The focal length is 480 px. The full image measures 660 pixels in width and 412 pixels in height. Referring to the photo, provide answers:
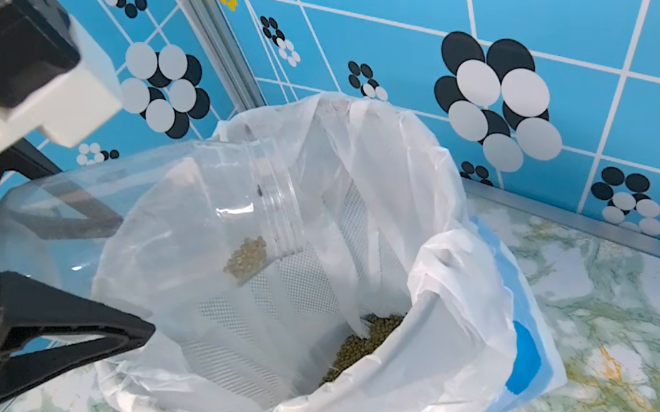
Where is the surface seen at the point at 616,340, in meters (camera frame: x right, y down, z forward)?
(0.288, 0.126, 0.446)

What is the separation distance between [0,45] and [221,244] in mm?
225

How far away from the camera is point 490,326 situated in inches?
8.86

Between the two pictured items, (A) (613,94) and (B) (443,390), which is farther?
(A) (613,94)

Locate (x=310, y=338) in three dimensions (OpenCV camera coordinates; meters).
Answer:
(-0.017, 0.130, 0.489)

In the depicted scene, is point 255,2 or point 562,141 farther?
point 255,2

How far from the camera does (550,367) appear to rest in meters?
0.222

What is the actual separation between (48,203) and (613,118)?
1.599ft

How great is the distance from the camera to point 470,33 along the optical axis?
524mm

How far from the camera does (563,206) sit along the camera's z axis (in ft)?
1.918

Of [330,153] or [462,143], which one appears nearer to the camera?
[330,153]

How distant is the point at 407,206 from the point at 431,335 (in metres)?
0.150

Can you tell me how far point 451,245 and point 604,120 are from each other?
339 millimetres

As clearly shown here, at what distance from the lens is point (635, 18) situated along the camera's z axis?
41.3 cm

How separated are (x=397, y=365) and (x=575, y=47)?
0.374 meters

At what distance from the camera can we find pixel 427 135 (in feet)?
1.001

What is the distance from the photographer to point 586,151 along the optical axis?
0.519 meters

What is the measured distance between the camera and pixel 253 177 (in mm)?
390

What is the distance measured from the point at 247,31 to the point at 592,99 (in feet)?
1.607

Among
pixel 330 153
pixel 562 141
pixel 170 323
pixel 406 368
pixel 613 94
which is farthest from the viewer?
pixel 562 141

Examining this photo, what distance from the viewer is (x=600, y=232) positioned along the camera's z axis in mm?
544

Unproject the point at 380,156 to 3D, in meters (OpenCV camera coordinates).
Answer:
(0.039, -0.032, 0.356)

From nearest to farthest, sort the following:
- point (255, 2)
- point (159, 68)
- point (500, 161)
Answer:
1. point (500, 161)
2. point (255, 2)
3. point (159, 68)
